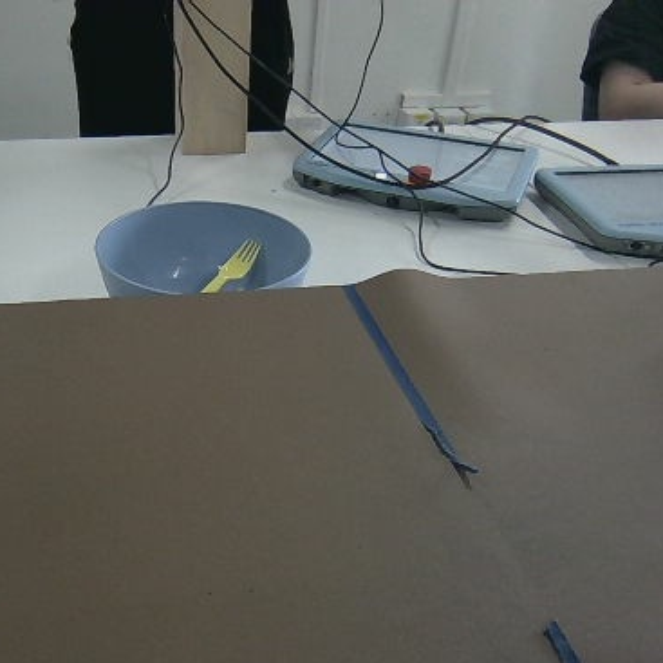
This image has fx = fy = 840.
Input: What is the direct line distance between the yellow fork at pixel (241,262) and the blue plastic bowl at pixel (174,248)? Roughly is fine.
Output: Around 3 inches.
